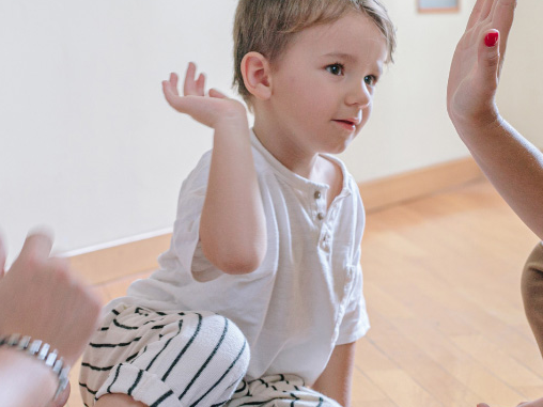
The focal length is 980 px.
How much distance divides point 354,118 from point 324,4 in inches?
6.3

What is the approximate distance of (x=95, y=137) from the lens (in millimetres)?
2436

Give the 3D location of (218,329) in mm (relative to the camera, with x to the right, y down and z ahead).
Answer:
(-64, 152, 1191)

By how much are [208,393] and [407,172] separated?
2.54 meters

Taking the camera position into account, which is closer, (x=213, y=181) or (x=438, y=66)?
(x=213, y=181)

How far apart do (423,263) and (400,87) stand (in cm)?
99

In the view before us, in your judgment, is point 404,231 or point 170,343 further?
point 404,231

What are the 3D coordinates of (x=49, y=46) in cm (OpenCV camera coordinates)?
(-52, -37, 229)

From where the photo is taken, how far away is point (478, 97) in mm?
1120

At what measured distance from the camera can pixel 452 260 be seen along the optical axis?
275cm

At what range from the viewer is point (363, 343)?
6.62 feet

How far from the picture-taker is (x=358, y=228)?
1445 millimetres

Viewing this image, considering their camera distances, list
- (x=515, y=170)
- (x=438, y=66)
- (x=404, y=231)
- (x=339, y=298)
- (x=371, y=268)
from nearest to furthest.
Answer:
1. (x=515, y=170)
2. (x=339, y=298)
3. (x=371, y=268)
4. (x=404, y=231)
5. (x=438, y=66)

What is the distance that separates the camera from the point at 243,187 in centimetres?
117

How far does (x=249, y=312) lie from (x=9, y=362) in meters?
0.64

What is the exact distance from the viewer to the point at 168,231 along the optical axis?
105 inches

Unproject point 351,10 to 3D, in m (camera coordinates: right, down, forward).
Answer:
(0.11, -0.27, 1.33)

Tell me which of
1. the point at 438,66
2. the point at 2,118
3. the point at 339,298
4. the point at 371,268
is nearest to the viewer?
the point at 339,298

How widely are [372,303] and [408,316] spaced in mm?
130

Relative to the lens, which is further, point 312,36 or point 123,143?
point 123,143

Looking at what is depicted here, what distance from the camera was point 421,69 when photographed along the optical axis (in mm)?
3611

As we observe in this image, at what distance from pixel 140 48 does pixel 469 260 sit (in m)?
1.08

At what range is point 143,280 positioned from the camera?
4.50 feet
